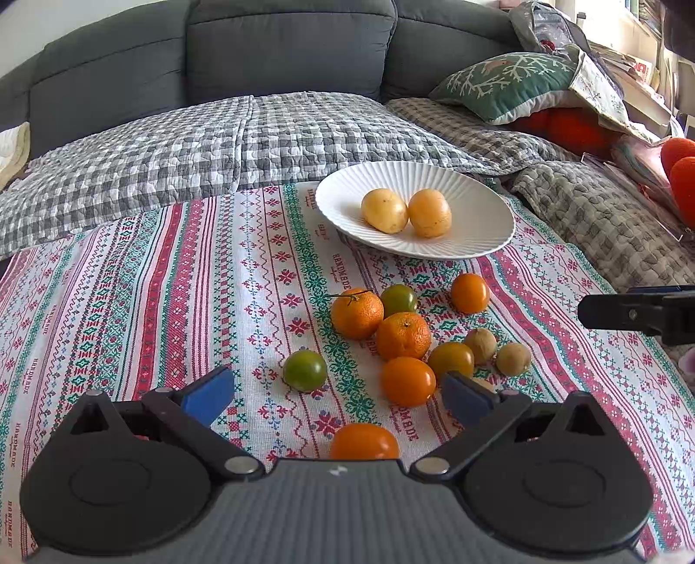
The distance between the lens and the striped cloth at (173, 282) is 27.2 centimetres.
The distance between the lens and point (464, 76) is 56.2 centimetres.
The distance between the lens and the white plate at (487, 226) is 31.0 centimetres.
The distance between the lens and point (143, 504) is 4.2 centimetres.
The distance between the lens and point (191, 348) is 22.1 centimetres.
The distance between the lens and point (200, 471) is 5.5 centimetres.
